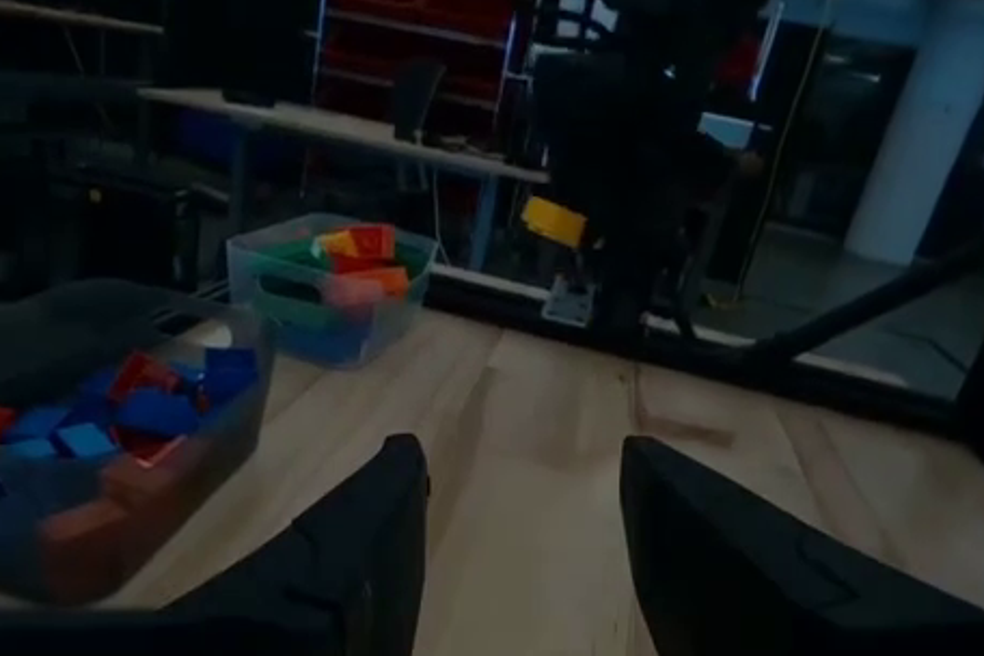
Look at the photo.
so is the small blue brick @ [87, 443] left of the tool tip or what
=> Yes.
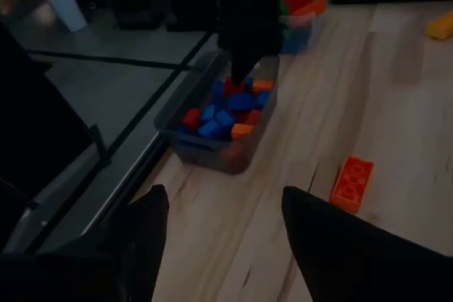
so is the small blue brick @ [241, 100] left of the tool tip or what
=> No.
